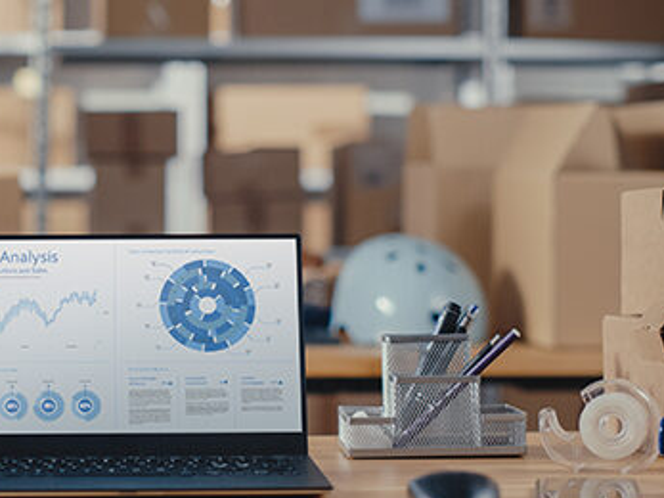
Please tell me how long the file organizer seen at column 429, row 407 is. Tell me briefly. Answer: 0.16 m.
